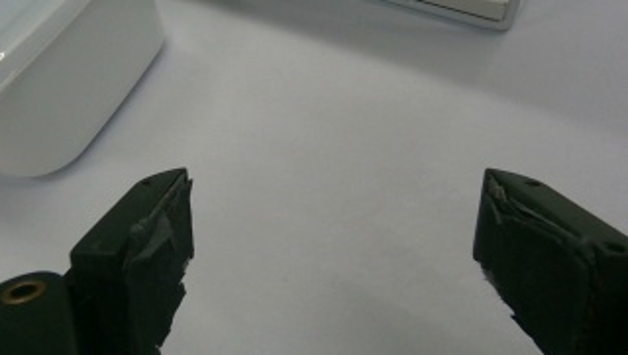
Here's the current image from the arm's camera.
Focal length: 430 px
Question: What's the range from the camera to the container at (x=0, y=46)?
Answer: 5.8 in.

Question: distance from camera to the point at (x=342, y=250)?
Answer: 6.5 in.

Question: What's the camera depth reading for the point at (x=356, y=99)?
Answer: 8.0 in.

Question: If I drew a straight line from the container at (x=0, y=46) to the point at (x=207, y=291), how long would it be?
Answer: 4.6 in.

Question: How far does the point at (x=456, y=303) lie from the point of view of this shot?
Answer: 5.9 in.

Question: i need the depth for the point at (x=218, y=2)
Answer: 10.0 in.

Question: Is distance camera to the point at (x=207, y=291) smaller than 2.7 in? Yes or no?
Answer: No.

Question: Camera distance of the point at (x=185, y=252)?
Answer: 3.5 in.

